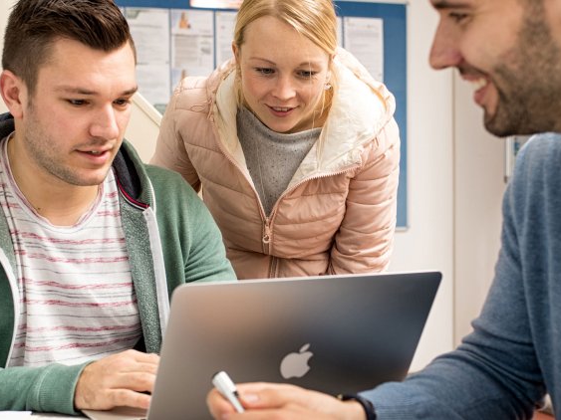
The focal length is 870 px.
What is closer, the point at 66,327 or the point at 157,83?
the point at 66,327

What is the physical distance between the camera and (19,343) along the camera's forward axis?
146cm

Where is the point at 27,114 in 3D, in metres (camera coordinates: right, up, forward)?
(-0.44, 0.16, 1.52)

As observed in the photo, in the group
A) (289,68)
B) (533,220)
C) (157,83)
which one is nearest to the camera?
(533,220)

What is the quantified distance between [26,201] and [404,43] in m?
2.73

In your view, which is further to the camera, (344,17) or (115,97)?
(344,17)

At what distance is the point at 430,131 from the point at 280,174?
7.32 feet

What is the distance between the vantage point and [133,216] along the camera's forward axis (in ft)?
5.10

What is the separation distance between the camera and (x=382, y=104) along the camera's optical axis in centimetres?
198

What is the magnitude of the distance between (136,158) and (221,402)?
2.51 feet

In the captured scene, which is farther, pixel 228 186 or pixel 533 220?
pixel 228 186

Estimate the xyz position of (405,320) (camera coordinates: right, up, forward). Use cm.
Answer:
(17, -15, 116)

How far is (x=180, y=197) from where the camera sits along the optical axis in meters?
1.63

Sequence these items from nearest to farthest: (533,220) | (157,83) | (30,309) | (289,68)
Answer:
(533,220)
(30,309)
(289,68)
(157,83)

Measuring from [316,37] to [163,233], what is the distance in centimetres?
52

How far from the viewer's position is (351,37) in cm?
389

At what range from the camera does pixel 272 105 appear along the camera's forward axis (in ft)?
6.00

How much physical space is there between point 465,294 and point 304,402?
3.27 m

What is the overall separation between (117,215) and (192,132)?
41 centimetres

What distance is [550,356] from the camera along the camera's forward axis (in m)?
1.06

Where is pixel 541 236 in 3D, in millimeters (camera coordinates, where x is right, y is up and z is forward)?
(316, -32, 1054)

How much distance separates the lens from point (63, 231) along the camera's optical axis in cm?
152

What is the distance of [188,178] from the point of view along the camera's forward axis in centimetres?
205
